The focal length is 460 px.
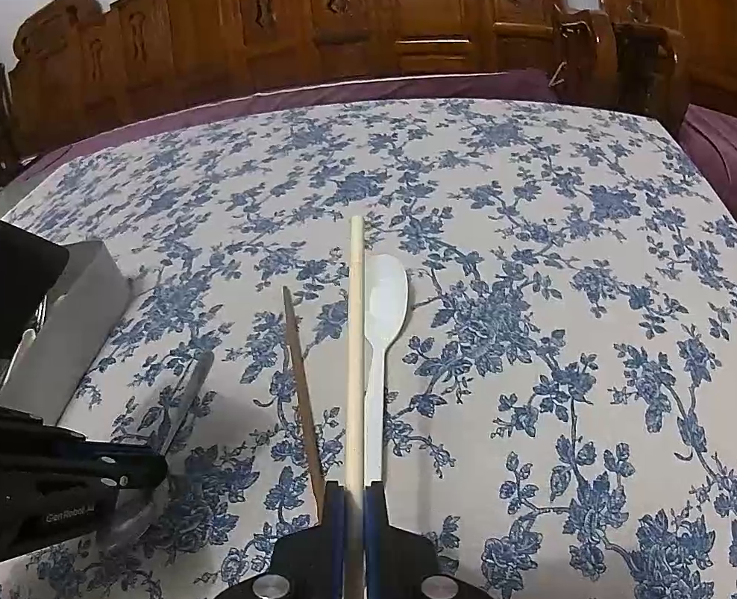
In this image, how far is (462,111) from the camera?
0.558 meters

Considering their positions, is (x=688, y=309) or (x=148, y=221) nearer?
(x=688, y=309)

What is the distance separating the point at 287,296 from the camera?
31.2 centimetres

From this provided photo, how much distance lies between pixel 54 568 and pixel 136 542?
0.061m

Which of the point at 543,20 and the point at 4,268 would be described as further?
the point at 543,20

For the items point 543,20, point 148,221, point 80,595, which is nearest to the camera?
point 80,595

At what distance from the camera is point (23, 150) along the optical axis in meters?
1.583

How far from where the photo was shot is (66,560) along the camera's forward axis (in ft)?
0.594

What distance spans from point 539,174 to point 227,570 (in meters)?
0.407

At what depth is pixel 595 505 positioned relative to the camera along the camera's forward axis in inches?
6.93

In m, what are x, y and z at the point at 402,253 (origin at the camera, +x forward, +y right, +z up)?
(0.334, 0.025, 0.033)

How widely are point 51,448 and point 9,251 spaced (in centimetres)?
12.5

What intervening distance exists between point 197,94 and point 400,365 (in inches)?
55.40

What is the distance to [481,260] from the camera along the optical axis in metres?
0.316

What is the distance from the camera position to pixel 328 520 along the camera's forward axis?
96mm

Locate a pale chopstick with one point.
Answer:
(354, 345)

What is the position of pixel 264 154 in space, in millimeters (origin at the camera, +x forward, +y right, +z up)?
(534, -124, 181)

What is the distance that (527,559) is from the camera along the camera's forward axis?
0.163 metres
